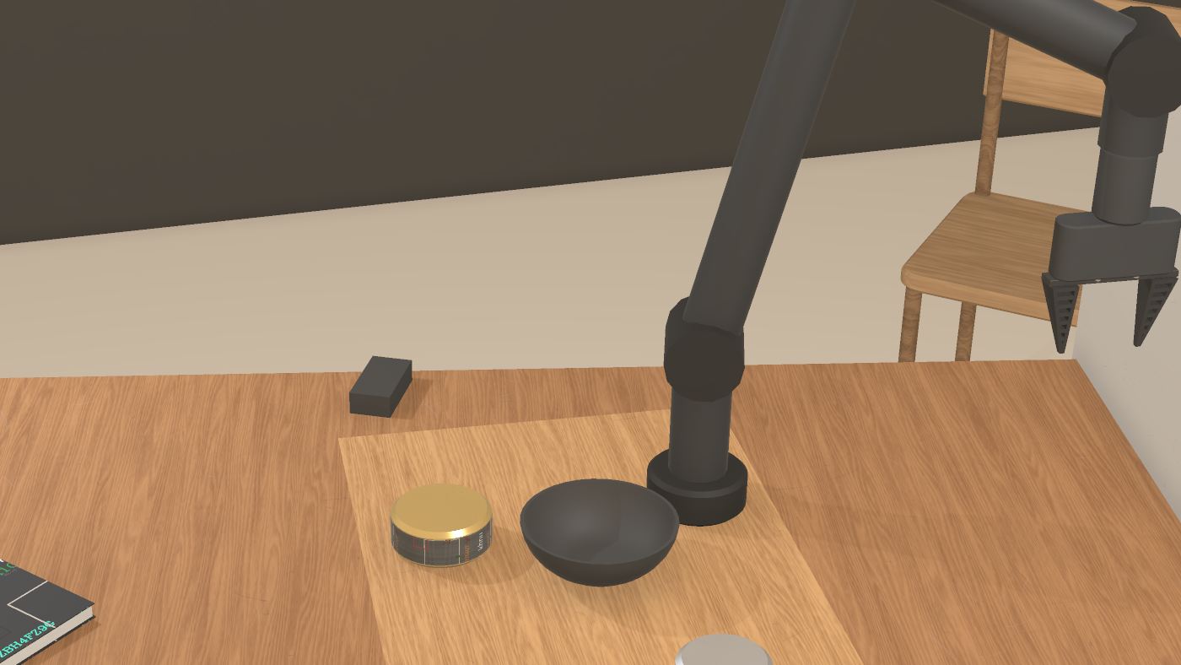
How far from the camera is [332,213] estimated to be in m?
4.60

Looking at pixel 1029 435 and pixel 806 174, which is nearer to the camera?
pixel 1029 435

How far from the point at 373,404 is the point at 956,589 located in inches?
22.53

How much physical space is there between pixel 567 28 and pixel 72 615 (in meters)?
3.21

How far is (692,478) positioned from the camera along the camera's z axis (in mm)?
1707

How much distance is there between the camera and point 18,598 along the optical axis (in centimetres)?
157.0

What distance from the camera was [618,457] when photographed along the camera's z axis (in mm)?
1812

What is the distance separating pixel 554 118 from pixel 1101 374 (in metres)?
2.88

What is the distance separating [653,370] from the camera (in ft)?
6.45

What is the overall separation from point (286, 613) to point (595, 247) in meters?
2.92

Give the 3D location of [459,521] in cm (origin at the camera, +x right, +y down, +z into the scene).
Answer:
(-10.8, 15.6, 164.4)

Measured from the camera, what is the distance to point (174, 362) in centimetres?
393.1

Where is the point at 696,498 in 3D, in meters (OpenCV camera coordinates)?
(0.090, 0.141, 1.694)

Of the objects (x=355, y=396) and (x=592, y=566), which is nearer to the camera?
(x=592, y=566)

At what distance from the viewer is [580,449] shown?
1824 mm

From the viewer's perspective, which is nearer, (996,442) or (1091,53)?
(1091,53)

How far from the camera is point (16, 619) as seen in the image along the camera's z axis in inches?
60.82
